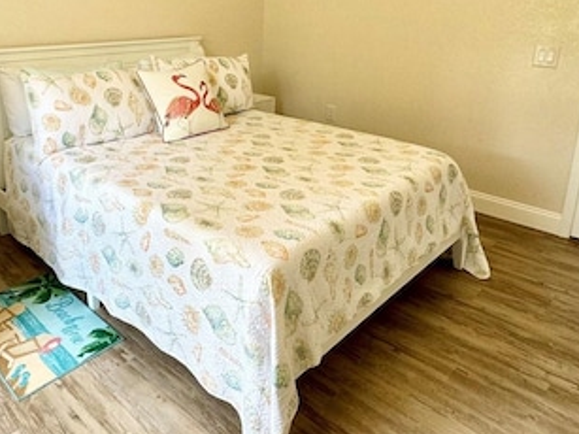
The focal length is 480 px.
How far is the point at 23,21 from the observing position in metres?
2.43

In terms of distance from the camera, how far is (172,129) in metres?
2.44

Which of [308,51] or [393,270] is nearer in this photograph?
[393,270]

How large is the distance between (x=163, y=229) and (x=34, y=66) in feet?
5.13

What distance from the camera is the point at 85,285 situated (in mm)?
2124

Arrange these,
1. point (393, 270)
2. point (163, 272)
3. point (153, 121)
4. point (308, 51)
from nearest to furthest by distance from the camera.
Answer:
point (163, 272)
point (393, 270)
point (153, 121)
point (308, 51)

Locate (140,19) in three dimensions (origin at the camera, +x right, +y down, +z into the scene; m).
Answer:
(-1.02, -1.34, 3.01)

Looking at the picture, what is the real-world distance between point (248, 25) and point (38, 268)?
248 cm

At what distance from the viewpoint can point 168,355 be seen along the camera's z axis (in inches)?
78.6

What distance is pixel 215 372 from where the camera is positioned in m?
1.67

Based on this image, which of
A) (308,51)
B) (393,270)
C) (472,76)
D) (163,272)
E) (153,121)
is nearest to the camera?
(163,272)

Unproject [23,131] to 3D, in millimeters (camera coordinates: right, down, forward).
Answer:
(-1418, -460, 2389)

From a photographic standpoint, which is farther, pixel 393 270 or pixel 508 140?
pixel 508 140

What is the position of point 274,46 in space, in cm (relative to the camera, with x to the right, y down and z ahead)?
(-14, -148, 396)

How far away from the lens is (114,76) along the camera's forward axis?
2.42 metres

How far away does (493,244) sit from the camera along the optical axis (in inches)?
120

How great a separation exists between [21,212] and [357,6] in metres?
2.60

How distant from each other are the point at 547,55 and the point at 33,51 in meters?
2.94

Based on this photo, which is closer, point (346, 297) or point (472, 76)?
point (346, 297)

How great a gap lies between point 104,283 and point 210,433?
708mm

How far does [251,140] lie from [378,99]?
1384 millimetres

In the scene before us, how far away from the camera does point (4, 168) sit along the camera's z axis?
2.54m

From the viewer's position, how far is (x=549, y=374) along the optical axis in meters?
2.12
